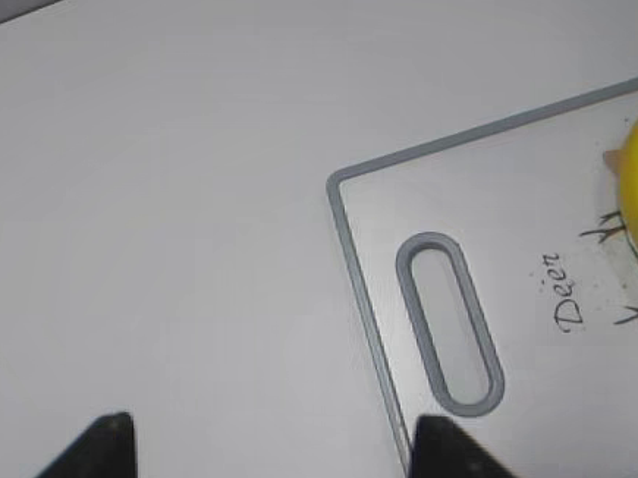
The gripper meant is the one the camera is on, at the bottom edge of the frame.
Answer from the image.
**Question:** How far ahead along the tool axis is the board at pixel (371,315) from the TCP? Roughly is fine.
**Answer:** 0.30m

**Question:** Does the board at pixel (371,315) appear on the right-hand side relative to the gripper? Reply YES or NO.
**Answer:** YES

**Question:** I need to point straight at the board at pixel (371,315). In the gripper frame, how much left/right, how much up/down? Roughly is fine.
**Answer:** right by 0.06m, then down by 0.10m

